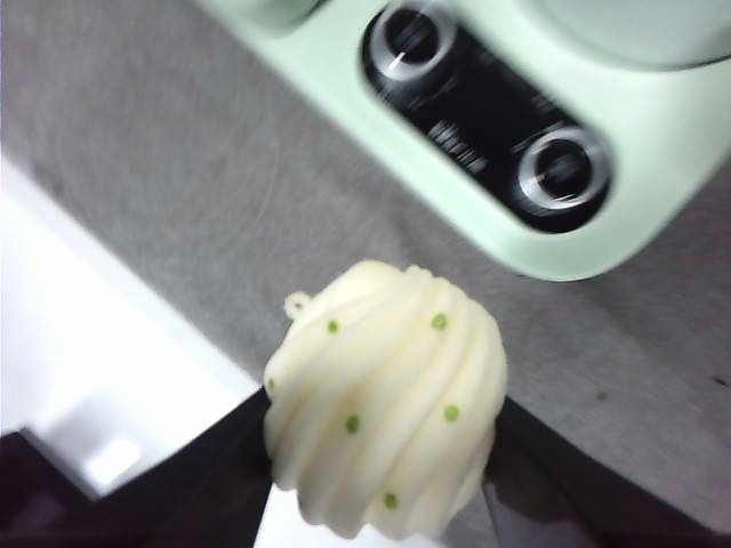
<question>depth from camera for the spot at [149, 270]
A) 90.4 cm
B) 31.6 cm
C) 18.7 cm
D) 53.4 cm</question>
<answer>B</answer>
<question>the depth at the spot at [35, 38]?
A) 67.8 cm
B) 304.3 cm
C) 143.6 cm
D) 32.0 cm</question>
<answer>D</answer>
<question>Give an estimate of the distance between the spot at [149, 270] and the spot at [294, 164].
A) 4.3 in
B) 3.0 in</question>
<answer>A</answer>
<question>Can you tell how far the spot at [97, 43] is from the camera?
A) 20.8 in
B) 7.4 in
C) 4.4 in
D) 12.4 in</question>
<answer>D</answer>
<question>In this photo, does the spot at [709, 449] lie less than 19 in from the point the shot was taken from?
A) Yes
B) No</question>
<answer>A</answer>
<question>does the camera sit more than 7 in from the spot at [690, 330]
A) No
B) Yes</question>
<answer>B</answer>
